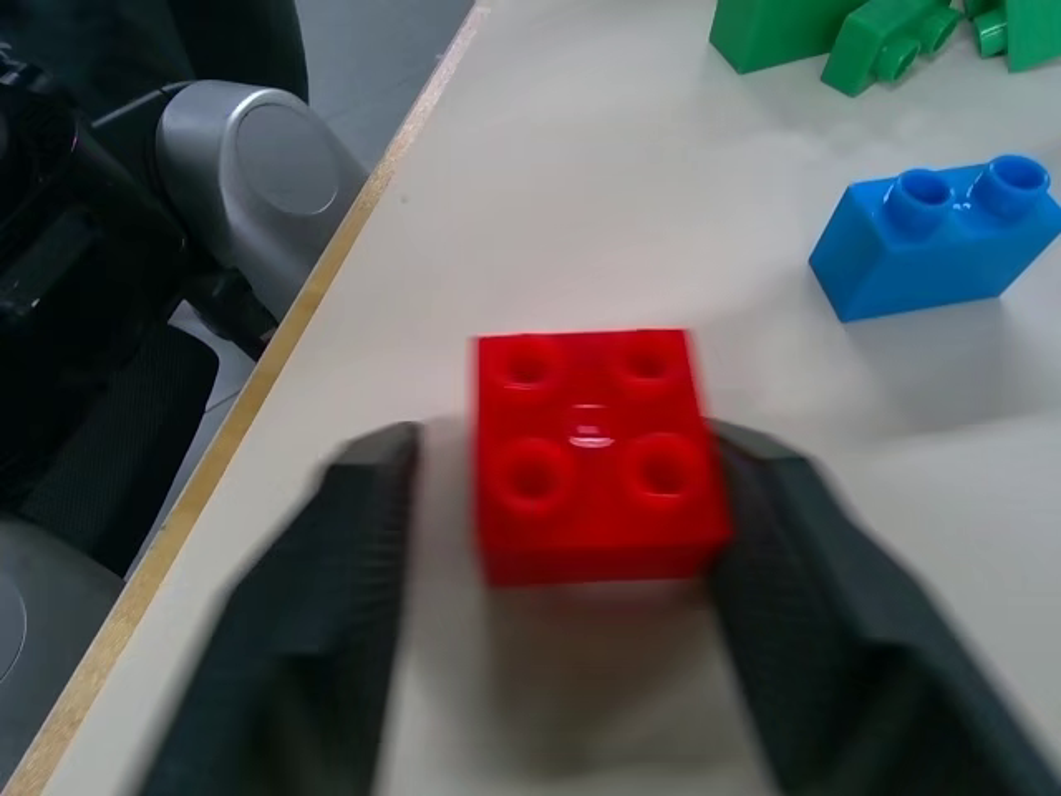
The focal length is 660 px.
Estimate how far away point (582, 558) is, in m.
0.081
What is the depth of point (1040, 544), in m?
0.094
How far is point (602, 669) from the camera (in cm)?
8.8
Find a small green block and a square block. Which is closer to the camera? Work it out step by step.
Small green block: pixel (756, 33), depth ≈ 14.4 cm
Square block: pixel (599, 465), depth ≈ 8.1 cm
Depths: 8.1 < 14.4
Answer: square block
